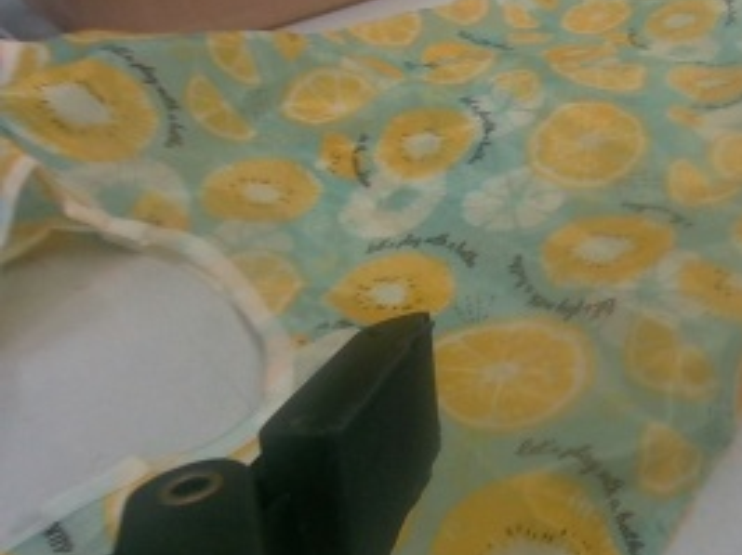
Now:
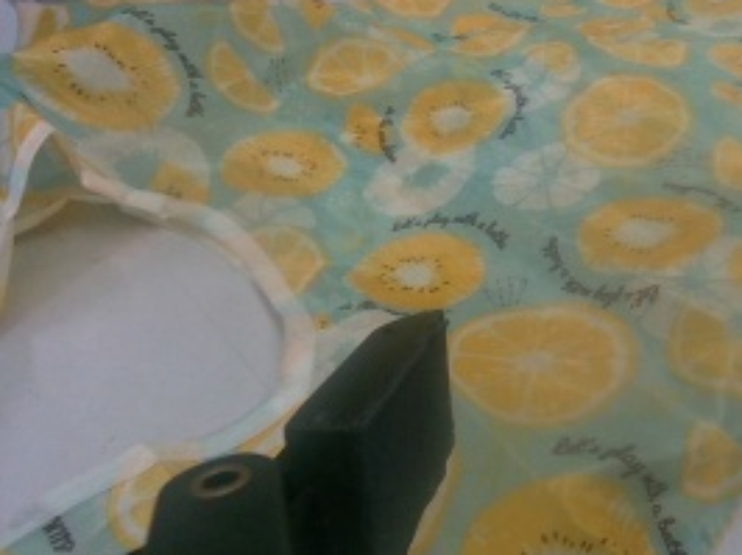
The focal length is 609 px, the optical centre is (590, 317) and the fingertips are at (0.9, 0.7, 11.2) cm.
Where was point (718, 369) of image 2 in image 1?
[668, 374]
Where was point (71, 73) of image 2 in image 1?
[52, 109]
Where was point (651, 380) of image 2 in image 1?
[607, 385]
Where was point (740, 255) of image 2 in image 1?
[690, 267]
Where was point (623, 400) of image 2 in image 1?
[581, 404]
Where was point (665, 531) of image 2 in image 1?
[622, 523]
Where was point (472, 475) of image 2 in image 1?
[442, 477]
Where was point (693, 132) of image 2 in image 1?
[649, 154]
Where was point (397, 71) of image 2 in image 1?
[370, 99]
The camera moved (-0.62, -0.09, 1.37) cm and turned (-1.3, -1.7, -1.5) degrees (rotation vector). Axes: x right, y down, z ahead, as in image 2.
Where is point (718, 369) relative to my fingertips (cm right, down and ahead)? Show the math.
Match in image 1: (668, 374)
Lens distortion: small
With the camera's turn undone = (668, 374) rotated by (1.3, 1.7, 1.5) degrees = (685, 363)
Shift in x = 685 - 718 = -33 px
Pixels from centre = 685 - 590 = 95 px
Depth = (focal length · move right - pixels from centre · move ahead) / shift = (609 · (-0.62) - 95 · 1.37) / (-33) = (-377.58 - 130.15) / (-33) = -507.73 / (-33) = 15.4 cm
Right of the camera = (x - centre x) · depth / focal length = (718 - 590) · 15.4 / 609 = 3.2 cm
Down from the camera = (y - centre y) · depth / focal length = (369 - 317) · 15.4 / 609 = 1.3 cm
Offset = (right, down, depth) - fingertips = (3.2, 1.3, 15.4) - (0.9, 0.7, 11.2) = (2.3, 0.6, 4.2) cm
Would closing now pinch that exact spot? no
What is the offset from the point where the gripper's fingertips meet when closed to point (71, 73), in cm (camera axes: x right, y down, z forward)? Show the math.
Match in image 1: (52, 109)
Lens distortion: small
With the camera's turn undone = (52, 109) rotated by (1.3, 1.7, 1.5) degrees = (85, 85)
Shift in x = 85 - 71 = 14 px
Pixels from centre = 85 - 590 = -505 px
Depth = (focal length · move right - pixels from centre · move ahead) / shift = (609 · (-0.62) - (-505) · 1.37) / 14 = (-377.58 - (-691.85)) / 14 = 314.27 / 14 = 22.4 cm
Right of the camera ≈ -19.3 cm
Down from the camera ≈ -9.1 cm
Offset = (right, down, depth) - fingertips = (-19.3, -9.1, 22.4) - (0.9, 0.7, 11.2) = (-20.2, -9.8, 11.2) cm
Would closing now pinch that exact spot? no
